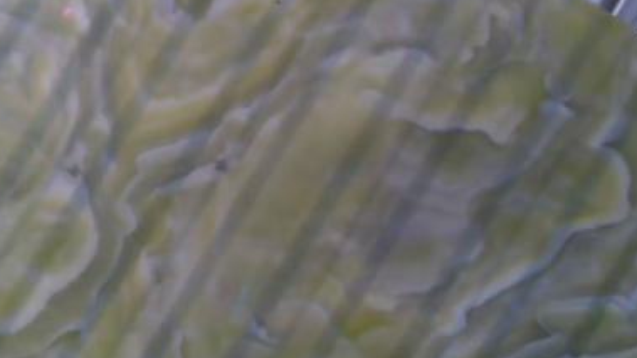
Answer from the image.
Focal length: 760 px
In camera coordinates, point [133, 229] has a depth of 43.0 cm.
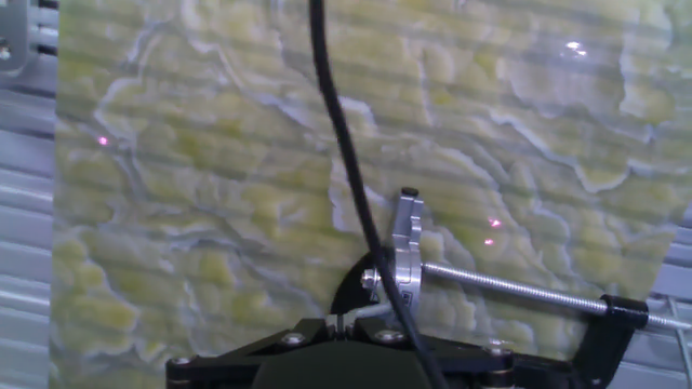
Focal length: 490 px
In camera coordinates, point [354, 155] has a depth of 46.5 cm.
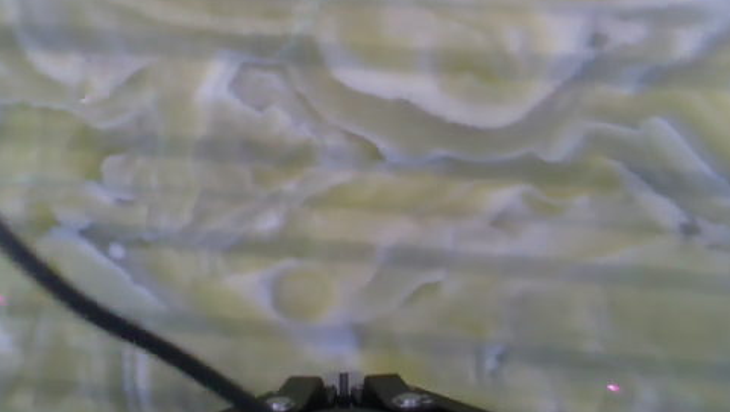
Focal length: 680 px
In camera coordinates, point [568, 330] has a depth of 29.0 cm.
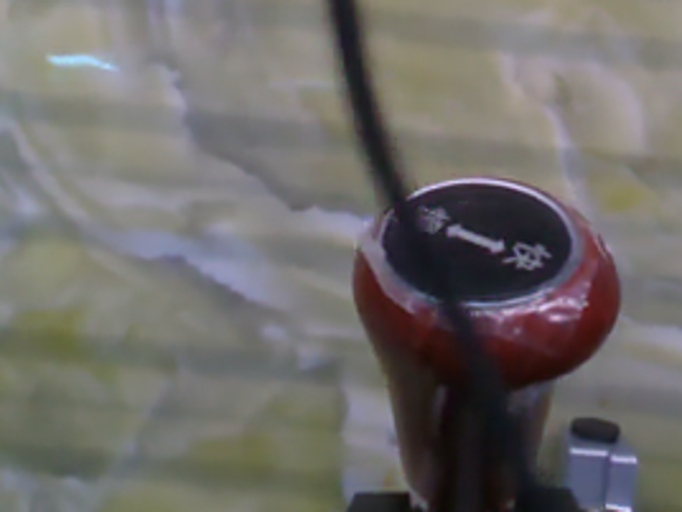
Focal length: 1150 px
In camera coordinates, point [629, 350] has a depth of 39.0 cm.
